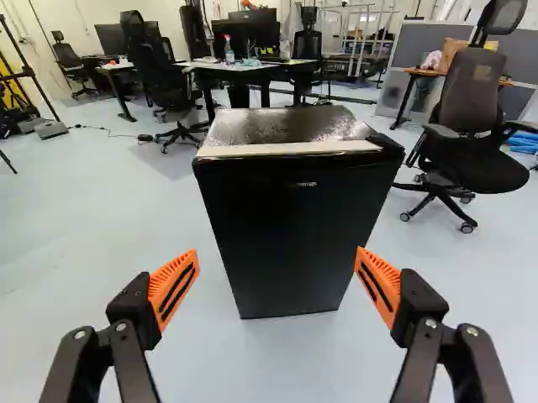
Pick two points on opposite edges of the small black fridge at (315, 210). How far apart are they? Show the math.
Real span ≈ 46.0 cm
Opposite edges: (207, 215), (381, 207)
Apparent span = √((381 - 207)² + (215 - 207)²) = 174 px
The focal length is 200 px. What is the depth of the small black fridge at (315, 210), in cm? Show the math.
Depth = focal length × real span / apparent span = 200 × 46.0 / 174 = 52.9 cm
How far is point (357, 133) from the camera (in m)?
0.536
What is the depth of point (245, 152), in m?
0.456
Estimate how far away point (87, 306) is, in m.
0.986
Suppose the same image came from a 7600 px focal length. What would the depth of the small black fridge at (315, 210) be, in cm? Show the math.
Depth = focal length × real span / apparent span = 7600 × 46.0 / 174 = 2009.2 cm
